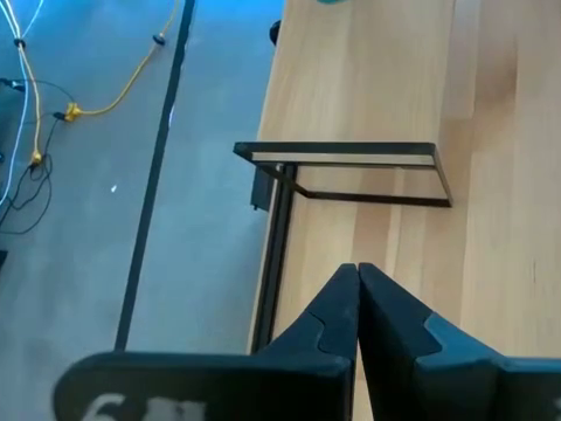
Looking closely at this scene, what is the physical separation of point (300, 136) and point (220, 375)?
0.379 meters

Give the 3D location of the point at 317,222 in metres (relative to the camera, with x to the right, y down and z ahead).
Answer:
(0.053, 0.017, 0.534)

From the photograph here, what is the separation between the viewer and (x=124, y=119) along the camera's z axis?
7.149 ft

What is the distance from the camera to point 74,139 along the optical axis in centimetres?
235.6

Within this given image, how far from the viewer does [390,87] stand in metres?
0.365

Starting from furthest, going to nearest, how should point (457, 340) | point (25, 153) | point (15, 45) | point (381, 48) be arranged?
point (15, 45), point (25, 153), point (381, 48), point (457, 340)

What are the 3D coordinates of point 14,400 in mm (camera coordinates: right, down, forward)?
(-1358, 977, 2068)

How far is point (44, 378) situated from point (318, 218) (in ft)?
6.834

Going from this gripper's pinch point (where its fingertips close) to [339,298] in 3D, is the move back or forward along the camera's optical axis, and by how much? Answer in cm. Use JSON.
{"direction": "back", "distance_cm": 2.8}

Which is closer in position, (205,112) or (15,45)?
(205,112)

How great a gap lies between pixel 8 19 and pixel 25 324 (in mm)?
2354

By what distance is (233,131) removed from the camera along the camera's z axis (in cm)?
177.8

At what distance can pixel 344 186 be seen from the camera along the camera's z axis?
52.7 cm

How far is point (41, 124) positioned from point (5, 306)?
3.703ft

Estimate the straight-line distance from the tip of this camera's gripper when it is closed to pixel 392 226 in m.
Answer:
0.392

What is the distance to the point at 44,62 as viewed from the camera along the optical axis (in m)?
2.721

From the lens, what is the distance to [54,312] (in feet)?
6.826

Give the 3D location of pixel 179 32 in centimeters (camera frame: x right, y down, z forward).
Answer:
(-54.8, -97.6, 214.0)

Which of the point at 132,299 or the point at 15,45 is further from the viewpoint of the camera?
the point at 15,45

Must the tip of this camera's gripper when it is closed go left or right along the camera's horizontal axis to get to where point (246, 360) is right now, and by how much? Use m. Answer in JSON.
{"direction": "left", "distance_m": 0.025}

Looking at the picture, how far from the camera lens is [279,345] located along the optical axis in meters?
0.061

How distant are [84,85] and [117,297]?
1.363 m

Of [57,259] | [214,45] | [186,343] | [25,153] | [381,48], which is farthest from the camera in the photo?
[25,153]

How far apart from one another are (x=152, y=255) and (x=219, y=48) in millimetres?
1078

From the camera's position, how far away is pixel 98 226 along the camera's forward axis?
6.789 ft

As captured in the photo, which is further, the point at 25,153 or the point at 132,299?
the point at 25,153

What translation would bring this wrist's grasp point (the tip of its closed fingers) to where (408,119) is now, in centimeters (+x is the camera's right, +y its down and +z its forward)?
(9.9, -10.6, 24.0)
